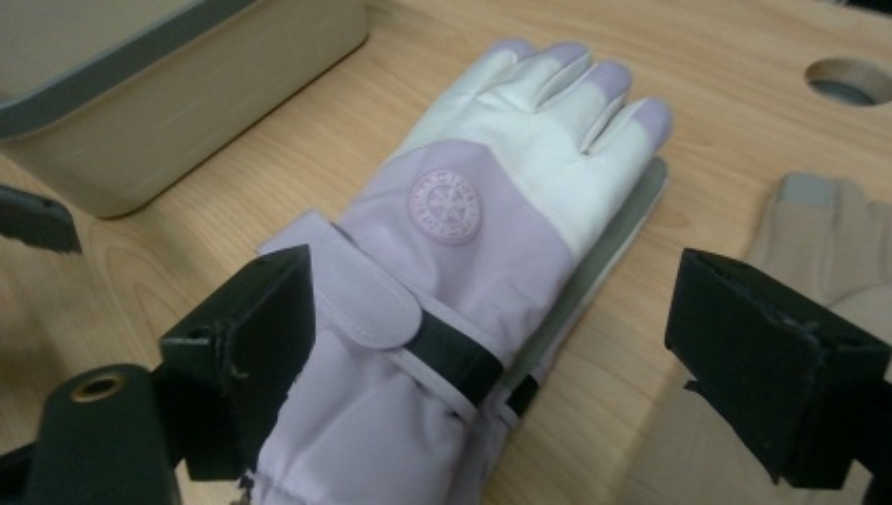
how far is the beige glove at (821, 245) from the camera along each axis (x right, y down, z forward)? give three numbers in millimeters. 173, -3, 209
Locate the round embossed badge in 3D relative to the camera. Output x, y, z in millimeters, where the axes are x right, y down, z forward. 0, -17, 171
